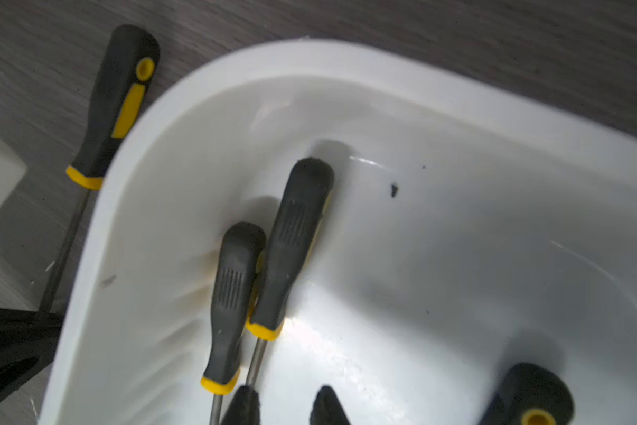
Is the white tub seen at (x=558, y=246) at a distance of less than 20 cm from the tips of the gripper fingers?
yep

